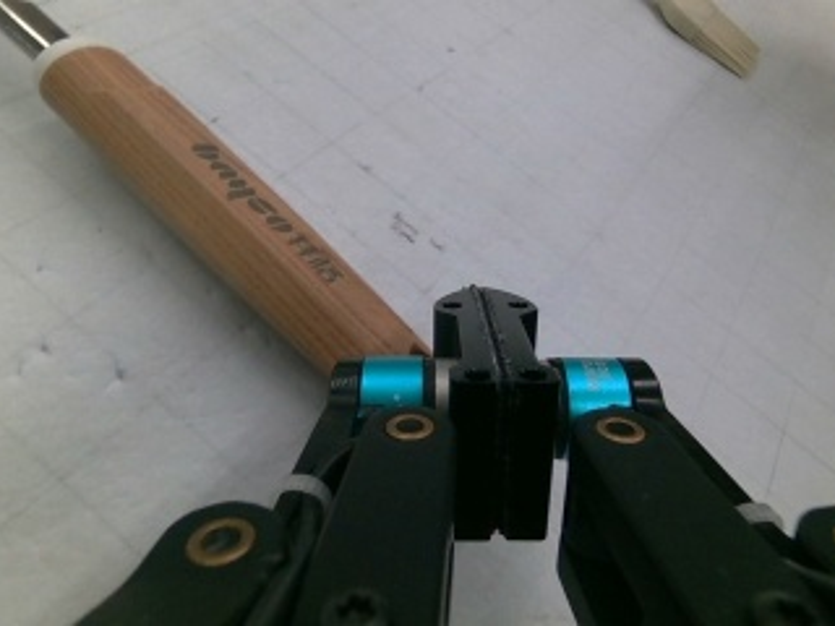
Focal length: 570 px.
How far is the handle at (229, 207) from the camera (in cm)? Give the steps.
Physical size ≈ 1.8 cm
Edge pixels: (193, 246), (256, 180)
Size in the image = √((256 − 193)² + (246 − 180)²) = 91 px
Distance from the camera = focal length × physical size / size in the image = 570 × 1.8 / 91 = 11.3 cm
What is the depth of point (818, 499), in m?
0.147
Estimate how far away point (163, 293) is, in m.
0.119
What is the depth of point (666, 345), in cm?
15.8
